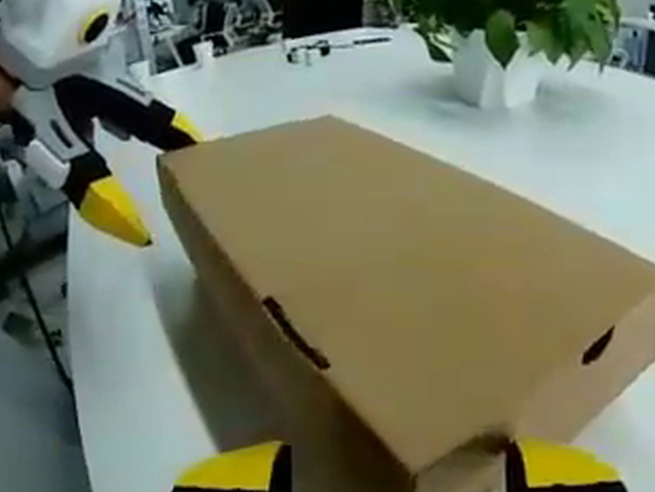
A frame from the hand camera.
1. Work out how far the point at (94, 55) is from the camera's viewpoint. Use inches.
Around 10.4 in.
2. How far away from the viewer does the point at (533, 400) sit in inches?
I'd estimate 4.1 in.
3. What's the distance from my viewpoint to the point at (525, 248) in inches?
6.4 in or so.
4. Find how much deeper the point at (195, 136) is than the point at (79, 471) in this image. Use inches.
3.7 in.
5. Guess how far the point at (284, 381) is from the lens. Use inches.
Somewhere near 5.9 in.
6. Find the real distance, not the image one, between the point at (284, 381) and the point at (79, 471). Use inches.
I'd say 8.0 in.
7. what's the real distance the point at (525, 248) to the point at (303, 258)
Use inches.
Straight line: 3.4 in.
